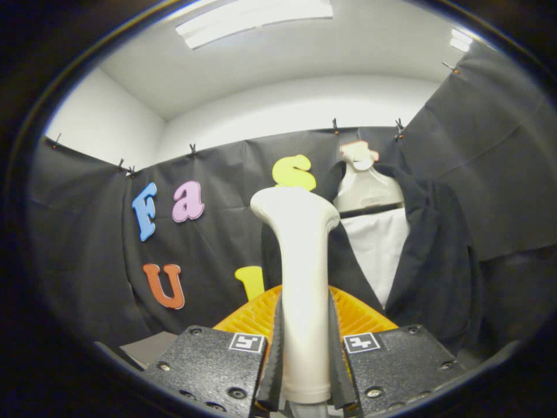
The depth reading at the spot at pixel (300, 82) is 122.8 centimetres.
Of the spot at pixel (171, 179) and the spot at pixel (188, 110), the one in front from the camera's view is the spot at pixel (171, 179).
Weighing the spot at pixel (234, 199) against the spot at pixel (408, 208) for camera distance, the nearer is the spot at pixel (408, 208).
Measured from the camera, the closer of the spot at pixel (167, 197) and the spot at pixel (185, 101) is the spot at pixel (167, 197).
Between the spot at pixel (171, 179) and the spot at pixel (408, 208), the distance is 106.0 centimetres.
